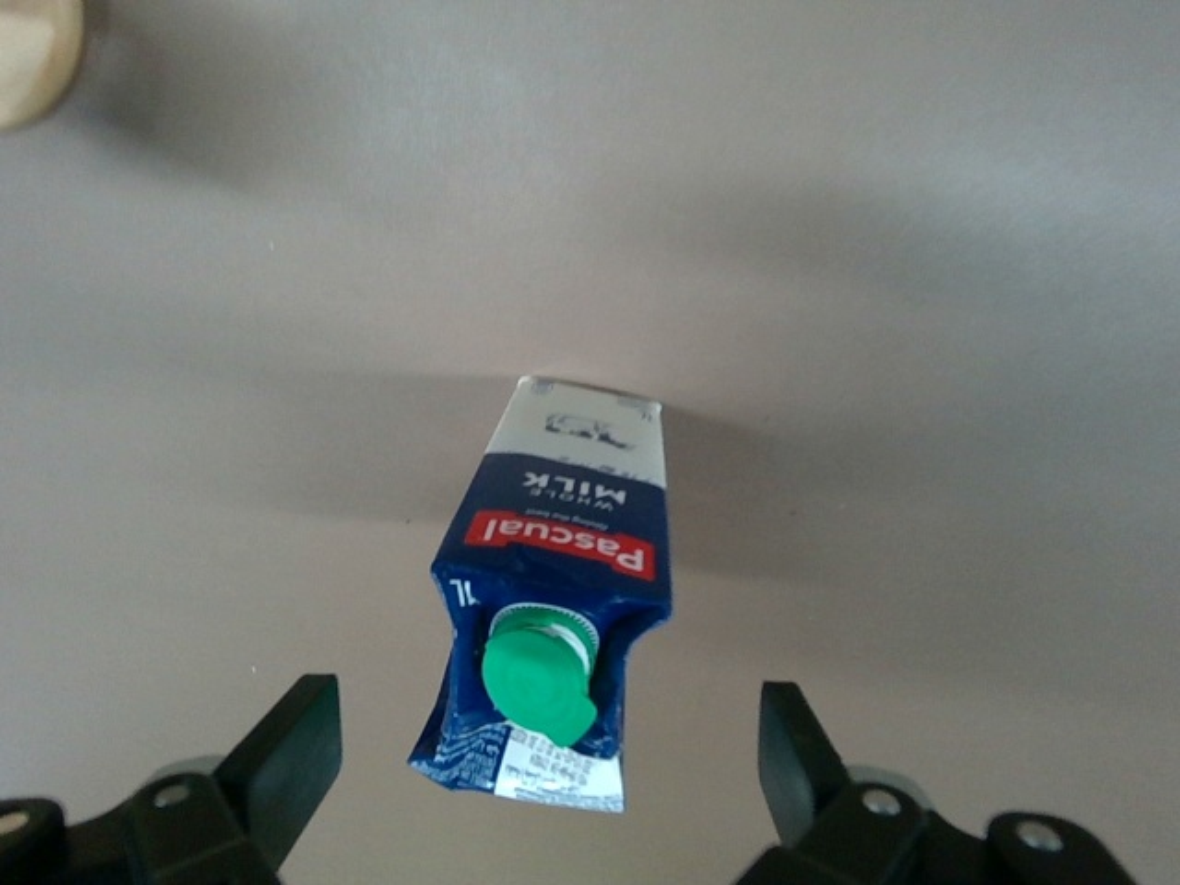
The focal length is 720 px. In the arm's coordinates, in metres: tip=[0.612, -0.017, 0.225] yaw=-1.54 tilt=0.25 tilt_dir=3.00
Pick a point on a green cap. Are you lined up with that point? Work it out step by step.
Green cap: at (542, 646)
Spot straight below the gripper: (560, 651)
Error right in the image: about -0.005 m
Error up in the image: about 0.001 m
Image right, in the arm's axes = (cos(yaw), sin(yaw)) = (cos(-1.54), sin(-1.54)) = (0.031, -1.000)
Image up, in the arm's axes = (-sin(yaw), cos(yaw)) = (1.000, 0.031)
Move = error right * image right + error up * image up = -0.005 * (0.031, -1.000) + 0.001 * (1.000, 0.031) = (0.001, 0.005) m
New position = tip + move = (0.612, -0.017) + (0.001, 0.005) = (0.613, -0.012) m
Length of the move = sqrt(0.001^2 + 0.005^2) = 0.005 m
Lined up (within 0.02 m)? 0.005 < 0.02, so yes
